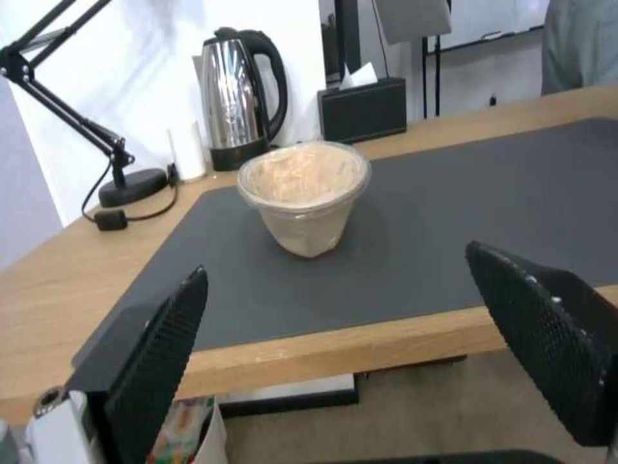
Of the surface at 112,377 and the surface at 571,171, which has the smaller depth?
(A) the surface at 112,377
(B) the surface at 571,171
A
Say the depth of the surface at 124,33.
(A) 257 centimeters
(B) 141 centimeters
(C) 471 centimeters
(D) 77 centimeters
D
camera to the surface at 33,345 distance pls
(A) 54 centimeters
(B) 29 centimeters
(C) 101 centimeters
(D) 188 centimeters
B
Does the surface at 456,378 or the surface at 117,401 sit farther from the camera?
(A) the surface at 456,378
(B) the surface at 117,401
A
